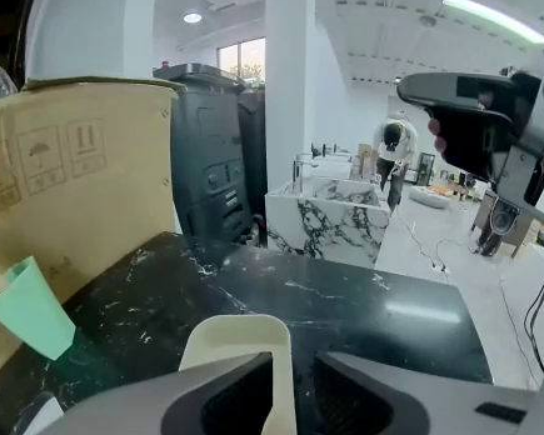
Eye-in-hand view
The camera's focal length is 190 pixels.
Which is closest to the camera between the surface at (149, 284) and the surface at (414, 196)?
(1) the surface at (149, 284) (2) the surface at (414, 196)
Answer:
1
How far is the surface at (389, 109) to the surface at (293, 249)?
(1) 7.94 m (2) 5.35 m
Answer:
2
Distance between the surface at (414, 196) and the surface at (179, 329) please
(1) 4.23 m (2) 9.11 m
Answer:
1
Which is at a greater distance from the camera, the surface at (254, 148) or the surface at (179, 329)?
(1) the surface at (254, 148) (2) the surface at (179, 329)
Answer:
1
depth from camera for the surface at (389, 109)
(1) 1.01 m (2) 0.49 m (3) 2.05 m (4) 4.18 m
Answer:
4
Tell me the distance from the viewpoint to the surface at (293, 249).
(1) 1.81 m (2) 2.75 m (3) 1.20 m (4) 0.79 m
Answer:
4
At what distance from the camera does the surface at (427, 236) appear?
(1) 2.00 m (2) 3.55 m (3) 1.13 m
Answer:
1
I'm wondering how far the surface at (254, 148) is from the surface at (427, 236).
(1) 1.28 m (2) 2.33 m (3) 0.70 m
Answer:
2
